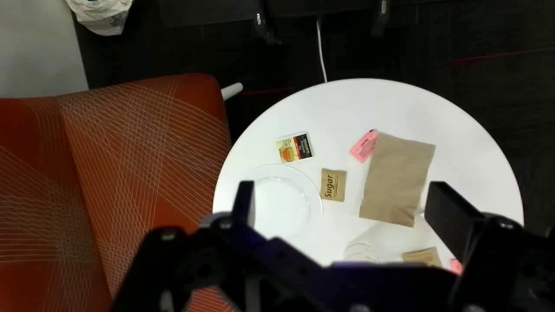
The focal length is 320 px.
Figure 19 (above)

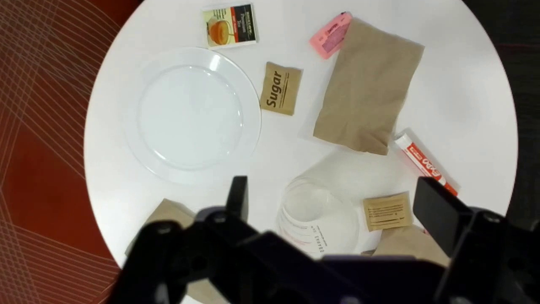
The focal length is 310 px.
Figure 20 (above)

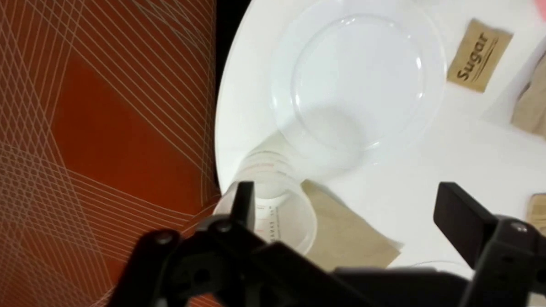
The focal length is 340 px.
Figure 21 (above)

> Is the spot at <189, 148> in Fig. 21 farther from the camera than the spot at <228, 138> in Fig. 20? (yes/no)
yes
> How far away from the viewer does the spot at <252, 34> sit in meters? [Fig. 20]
0.406 m
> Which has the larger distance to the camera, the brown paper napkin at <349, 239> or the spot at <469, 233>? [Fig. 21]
the brown paper napkin at <349, 239>
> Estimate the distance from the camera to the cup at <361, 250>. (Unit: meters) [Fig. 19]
0.654 m
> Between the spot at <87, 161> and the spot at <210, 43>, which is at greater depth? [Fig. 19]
the spot at <210, 43>
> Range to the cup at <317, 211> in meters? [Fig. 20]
0.445 m
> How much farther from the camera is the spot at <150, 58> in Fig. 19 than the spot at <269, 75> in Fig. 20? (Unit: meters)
0.965 m
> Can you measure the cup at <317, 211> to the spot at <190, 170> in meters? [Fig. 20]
0.188 m
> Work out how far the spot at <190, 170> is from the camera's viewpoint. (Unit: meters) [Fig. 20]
0.431 m
